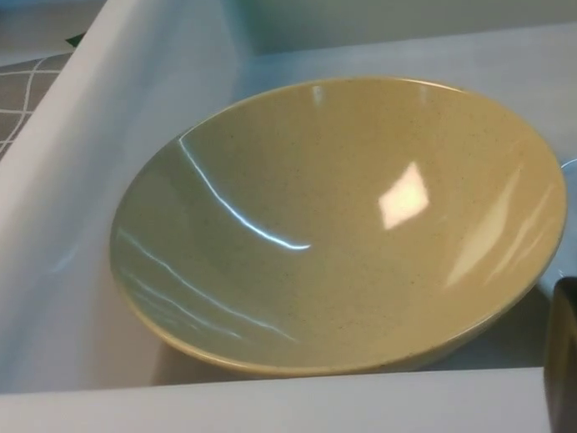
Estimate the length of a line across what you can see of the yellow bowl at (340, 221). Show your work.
Real size ≈ 21.1 cm
Edges: (111, 243), (565, 209)
Apparent size = √((565 - 111)² + (243 - 209)²) = 455 px
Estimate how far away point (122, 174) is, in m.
0.39
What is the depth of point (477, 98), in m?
0.43
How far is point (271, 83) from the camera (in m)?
0.63
